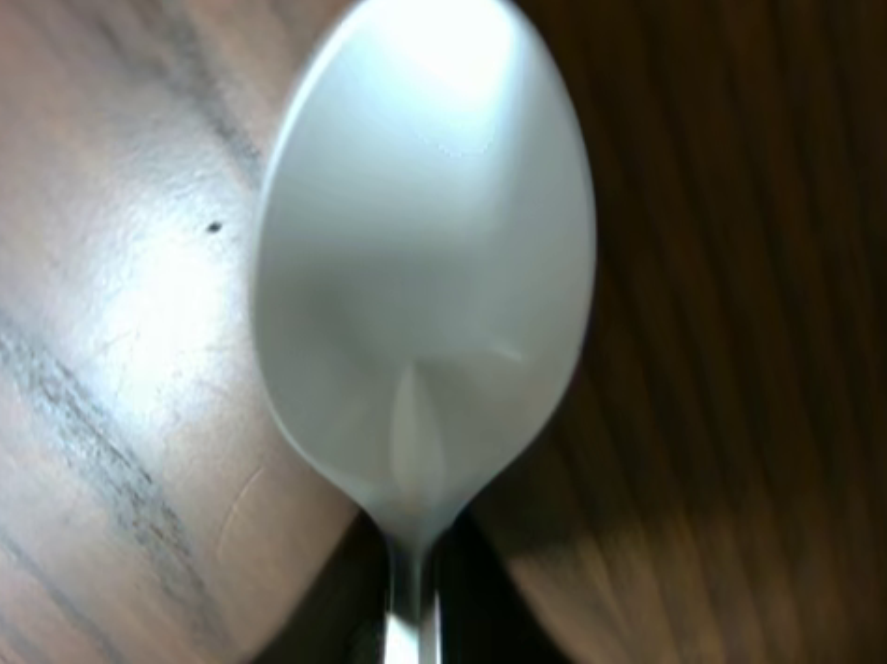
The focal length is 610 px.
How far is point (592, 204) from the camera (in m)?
0.073
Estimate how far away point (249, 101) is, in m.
0.069
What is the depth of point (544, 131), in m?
0.069
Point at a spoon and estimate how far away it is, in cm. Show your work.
Location: (428, 243)
Edge pixels: (252, 311), (581, 341)
Span in pixels = √((581 − 252)² + (341 − 311)²) = 330 px
Actual span ≈ 4.3 cm
Depth = focal length × actual span / span in pixels = 610 × 4.3 / 330 = 7.9 cm
